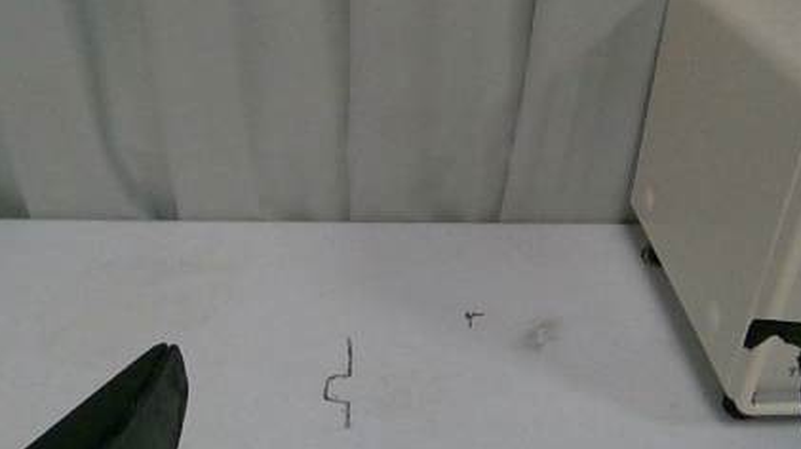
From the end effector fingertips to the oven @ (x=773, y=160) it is 30.0 centimetres.
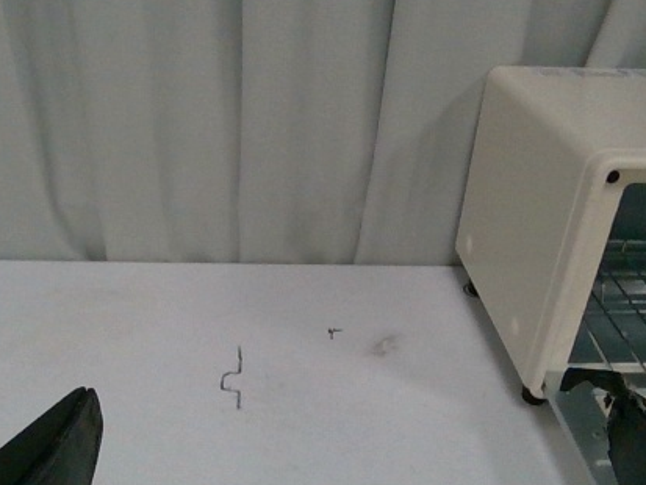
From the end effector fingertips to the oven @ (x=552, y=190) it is 33.5 centimetres.
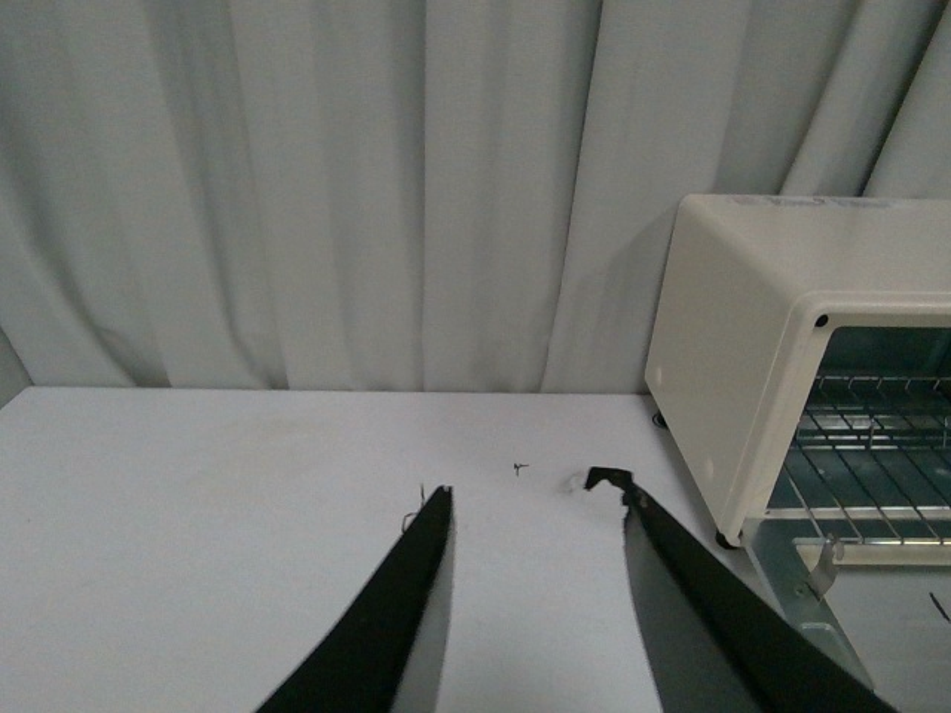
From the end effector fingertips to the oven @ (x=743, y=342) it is 31.2 centimetres.
